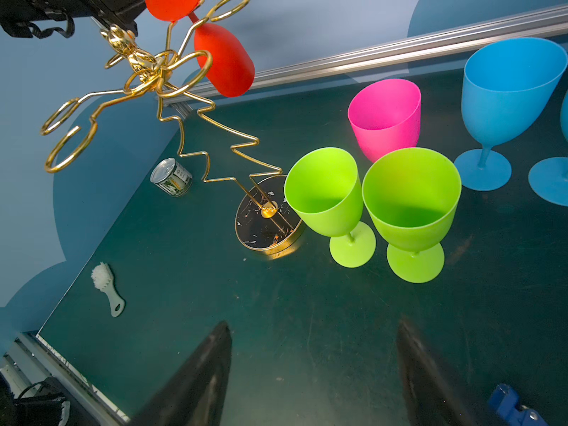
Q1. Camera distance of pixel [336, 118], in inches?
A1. 21.2 inches

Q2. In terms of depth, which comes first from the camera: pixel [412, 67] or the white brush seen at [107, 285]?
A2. pixel [412, 67]

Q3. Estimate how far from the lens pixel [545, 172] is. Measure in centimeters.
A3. 29.1 centimeters

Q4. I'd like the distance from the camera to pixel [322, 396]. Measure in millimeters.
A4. 312 millimeters

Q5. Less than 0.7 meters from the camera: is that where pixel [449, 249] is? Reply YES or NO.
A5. YES

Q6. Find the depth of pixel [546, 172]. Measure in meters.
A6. 0.290 meters

